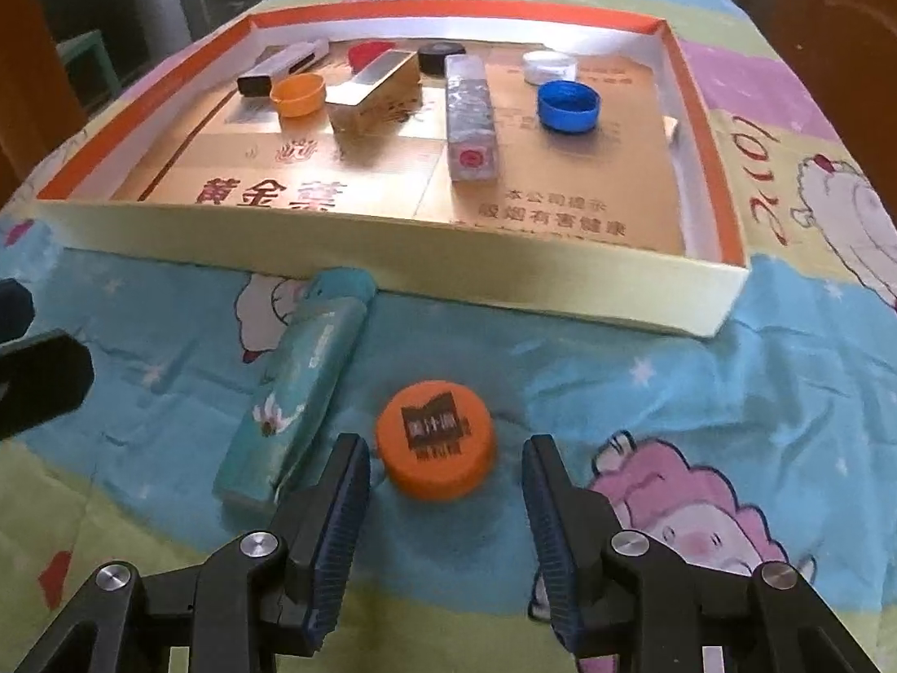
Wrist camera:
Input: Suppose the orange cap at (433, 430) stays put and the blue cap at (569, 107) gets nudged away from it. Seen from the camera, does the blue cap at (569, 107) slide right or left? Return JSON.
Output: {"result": "right"}
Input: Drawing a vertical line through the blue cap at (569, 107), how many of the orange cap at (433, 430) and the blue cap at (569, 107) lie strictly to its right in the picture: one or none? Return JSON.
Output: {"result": "none"}
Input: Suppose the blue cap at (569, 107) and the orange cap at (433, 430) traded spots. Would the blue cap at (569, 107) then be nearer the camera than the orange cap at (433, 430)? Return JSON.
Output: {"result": "yes"}
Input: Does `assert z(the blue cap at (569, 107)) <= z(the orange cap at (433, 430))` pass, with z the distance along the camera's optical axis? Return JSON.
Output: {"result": "no"}
